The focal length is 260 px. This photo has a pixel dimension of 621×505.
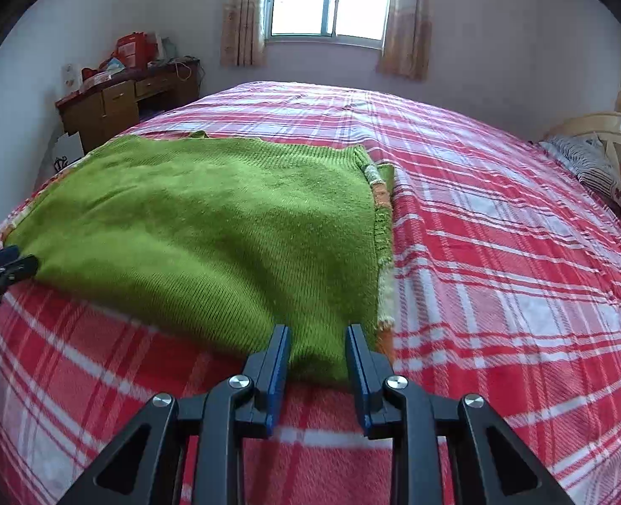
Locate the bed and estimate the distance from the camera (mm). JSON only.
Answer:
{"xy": [503, 271], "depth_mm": 179}

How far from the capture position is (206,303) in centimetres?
11.9

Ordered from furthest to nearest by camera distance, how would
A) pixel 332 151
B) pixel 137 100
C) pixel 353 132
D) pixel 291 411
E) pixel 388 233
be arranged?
1. pixel 137 100
2. pixel 353 132
3. pixel 332 151
4. pixel 388 233
5. pixel 291 411

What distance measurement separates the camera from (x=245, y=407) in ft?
0.218

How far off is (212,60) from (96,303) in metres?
2.434

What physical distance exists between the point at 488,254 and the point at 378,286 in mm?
139

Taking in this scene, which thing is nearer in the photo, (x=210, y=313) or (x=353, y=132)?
(x=210, y=313)

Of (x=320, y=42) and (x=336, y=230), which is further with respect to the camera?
(x=320, y=42)

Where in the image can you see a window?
[330,6]

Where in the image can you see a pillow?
(587, 165)

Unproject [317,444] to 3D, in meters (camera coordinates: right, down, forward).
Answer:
(0.003, 0.084, 0.091)

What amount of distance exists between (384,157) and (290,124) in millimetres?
194

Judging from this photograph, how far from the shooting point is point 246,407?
0.066 meters

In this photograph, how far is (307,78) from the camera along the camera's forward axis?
1751mm

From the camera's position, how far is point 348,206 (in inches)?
7.14

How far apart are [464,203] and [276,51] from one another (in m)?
2.153

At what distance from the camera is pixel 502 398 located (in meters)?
0.098

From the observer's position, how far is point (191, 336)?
117mm

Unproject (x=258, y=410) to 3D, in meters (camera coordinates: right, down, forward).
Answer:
(-0.016, 0.047, 0.066)

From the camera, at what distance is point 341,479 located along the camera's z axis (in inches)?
3.06
